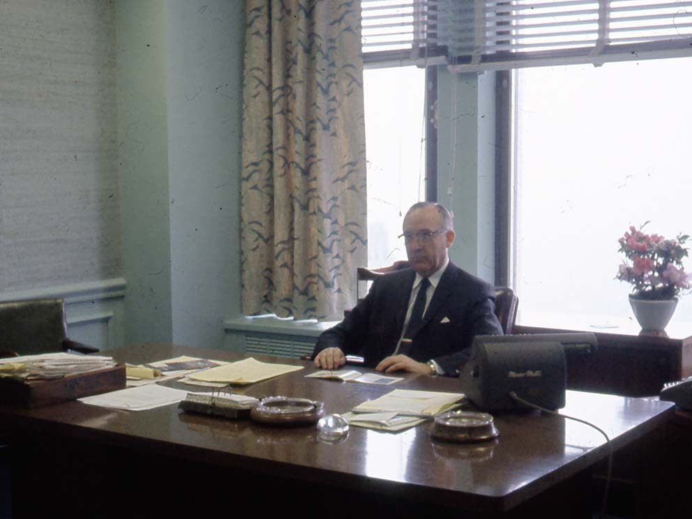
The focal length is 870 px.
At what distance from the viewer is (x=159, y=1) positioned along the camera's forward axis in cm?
399

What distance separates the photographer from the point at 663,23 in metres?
3.55

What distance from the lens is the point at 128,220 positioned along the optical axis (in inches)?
166

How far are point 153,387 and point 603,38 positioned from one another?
7.92 feet

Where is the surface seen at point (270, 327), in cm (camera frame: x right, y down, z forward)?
(-37, 33, 427)

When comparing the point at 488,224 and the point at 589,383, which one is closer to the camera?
the point at 589,383

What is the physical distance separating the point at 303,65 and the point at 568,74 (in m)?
1.23

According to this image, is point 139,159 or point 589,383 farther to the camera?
point 139,159

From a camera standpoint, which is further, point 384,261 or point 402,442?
point 384,261

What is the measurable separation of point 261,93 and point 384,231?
0.92m

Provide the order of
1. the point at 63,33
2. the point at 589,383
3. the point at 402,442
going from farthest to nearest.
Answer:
the point at 63,33, the point at 589,383, the point at 402,442

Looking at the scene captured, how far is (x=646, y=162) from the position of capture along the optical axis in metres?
3.81

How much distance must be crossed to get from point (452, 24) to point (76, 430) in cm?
265

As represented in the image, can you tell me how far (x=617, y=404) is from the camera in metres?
2.11

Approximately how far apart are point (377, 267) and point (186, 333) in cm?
102

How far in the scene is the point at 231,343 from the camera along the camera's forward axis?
440 centimetres

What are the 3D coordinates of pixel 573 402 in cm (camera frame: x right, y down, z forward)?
(56, 35, 215)

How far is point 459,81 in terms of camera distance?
4.04m

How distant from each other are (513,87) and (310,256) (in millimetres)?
1253

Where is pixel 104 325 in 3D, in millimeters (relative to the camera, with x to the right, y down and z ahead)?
(-1157, 316, 4191)

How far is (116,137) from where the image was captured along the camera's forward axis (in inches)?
165

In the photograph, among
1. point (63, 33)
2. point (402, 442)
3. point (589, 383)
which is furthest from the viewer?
point (63, 33)

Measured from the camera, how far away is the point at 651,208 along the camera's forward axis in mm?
3803
